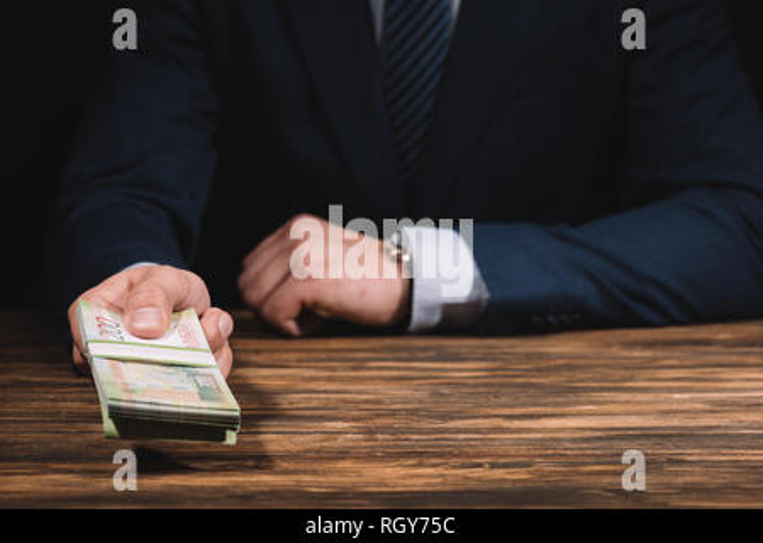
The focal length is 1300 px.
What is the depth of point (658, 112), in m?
1.195
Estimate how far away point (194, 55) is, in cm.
118.9
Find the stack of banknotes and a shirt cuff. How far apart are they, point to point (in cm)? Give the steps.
Stack of banknotes: at (158, 380), depth ~ 71.8 cm
Shirt cuff: at (443, 280), depth ~ 101.3 cm
Difference across the image ~ 18.0 cm
Depth difference = 101.3 - 71.8 = 29.5 cm
Distance = sqrt(difference across the image**2 + depth difference**2) = sqrt(18.0**2 + 29.5**2) = 34.6 cm
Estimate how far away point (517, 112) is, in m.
1.191
